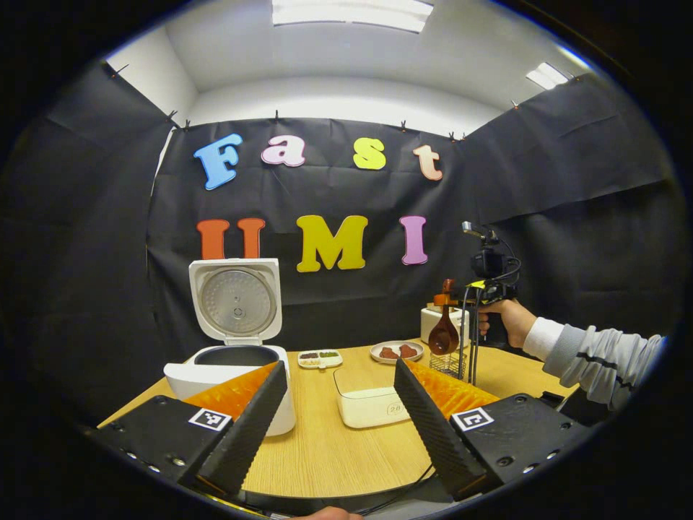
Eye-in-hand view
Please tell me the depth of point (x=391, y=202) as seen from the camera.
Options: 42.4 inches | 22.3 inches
42.4 inches
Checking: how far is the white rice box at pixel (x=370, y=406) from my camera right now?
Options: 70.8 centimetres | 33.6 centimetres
33.6 centimetres
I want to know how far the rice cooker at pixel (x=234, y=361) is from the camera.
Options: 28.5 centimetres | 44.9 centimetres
44.9 centimetres
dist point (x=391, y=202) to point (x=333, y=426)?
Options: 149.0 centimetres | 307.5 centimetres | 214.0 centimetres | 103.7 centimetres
103.7 centimetres
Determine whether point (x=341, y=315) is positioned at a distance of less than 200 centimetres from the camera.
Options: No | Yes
Yes
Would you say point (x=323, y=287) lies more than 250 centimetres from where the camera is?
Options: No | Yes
No
